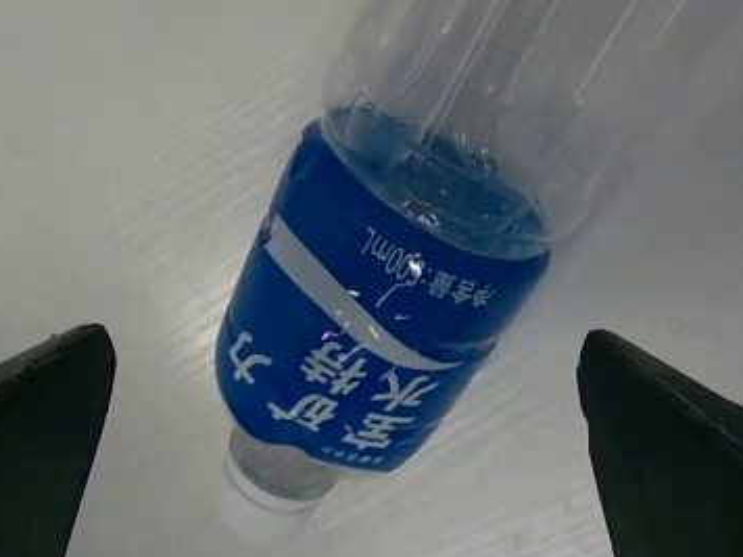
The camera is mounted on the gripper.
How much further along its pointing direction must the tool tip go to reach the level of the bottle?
~89 mm

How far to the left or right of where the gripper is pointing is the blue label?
Right by 3 mm

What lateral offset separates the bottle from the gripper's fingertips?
Right by 35 mm

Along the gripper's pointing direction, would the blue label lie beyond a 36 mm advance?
No

